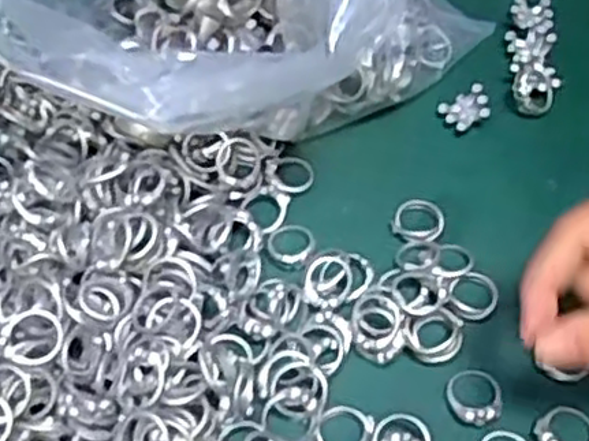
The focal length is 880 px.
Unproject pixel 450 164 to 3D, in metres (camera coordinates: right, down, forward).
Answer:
(0.070, -0.025, 0.394)

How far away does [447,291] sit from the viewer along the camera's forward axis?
353 millimetres

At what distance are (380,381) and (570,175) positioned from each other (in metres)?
0.132

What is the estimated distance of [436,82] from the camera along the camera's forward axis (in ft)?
1.363

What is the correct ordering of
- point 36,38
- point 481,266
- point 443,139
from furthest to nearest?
point 443,139, point 481,266, point 36,38

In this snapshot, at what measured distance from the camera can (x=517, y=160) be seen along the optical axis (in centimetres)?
39.4

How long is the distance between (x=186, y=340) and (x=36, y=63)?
0.117m

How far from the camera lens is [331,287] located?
0.355 meters

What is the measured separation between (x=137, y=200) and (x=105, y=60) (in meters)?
0.056

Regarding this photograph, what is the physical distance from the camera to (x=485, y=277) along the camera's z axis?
0.358 m

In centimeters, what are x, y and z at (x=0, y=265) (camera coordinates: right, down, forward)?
(-11.1, 1.7, 33.5)

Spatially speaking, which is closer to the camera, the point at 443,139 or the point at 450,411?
the point at 450,411

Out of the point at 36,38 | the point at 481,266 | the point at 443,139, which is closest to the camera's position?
the point at 36,38

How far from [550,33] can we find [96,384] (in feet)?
0.876

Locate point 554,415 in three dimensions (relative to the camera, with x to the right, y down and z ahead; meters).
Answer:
(0.097, 0.073, 0.325)

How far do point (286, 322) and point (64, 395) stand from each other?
89mm

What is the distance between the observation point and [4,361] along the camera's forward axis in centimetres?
30.7

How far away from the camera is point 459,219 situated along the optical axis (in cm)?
37.7

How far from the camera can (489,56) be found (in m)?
0.426

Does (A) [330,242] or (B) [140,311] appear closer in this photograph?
(B) [140,311]

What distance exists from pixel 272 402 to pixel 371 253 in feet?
0.260

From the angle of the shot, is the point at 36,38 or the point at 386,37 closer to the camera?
the point at 36,38

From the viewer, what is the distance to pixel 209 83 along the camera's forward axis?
0.324 m
